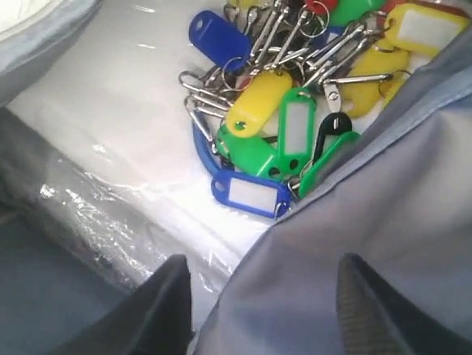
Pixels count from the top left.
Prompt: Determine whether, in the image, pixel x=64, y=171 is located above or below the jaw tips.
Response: Above.

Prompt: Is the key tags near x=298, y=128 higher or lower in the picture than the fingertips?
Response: Higher.

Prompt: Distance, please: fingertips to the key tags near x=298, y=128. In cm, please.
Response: About 12.1cm.

